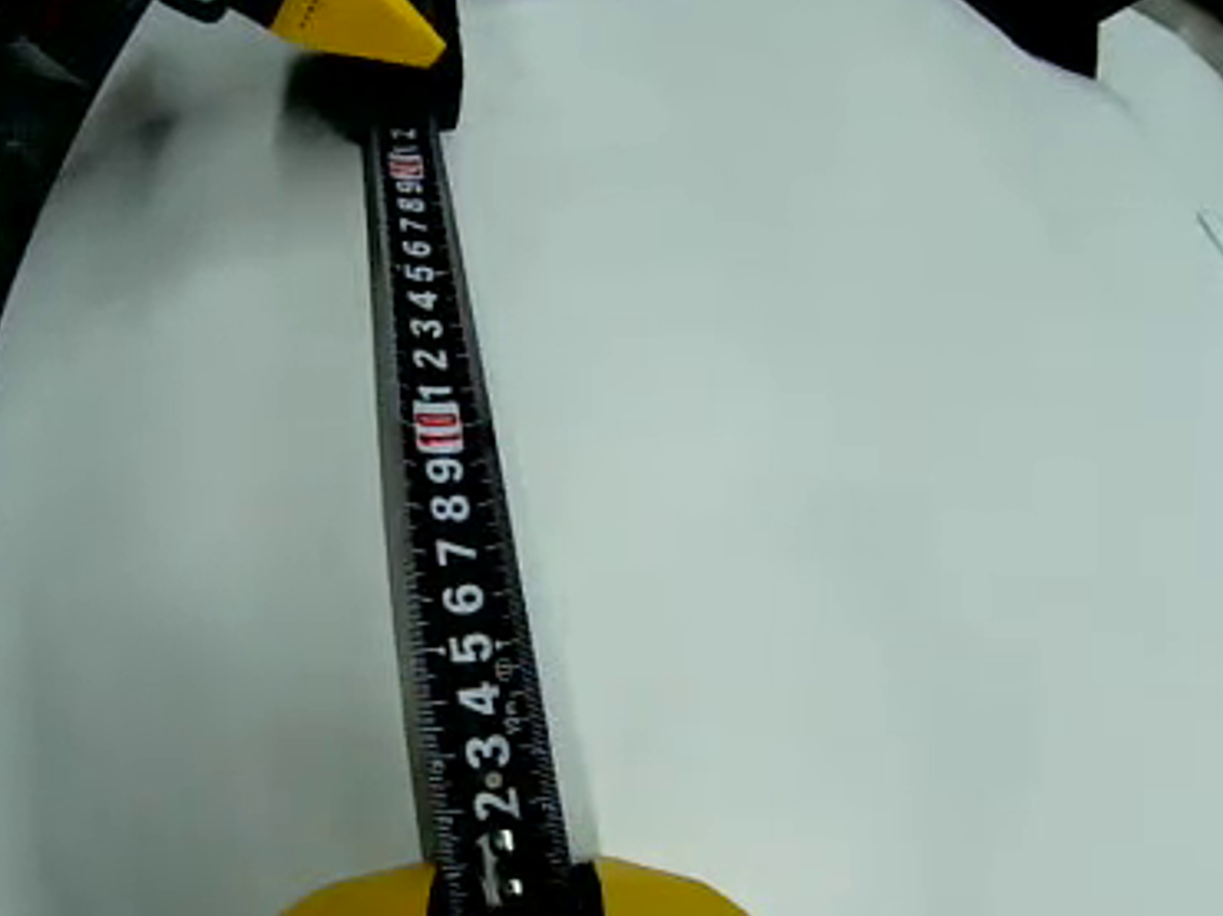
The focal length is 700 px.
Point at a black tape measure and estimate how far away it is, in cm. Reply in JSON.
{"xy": [477, 712], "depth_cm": 12.0}
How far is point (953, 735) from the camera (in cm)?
13.3
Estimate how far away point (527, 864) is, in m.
0.107
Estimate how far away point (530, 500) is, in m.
0.159
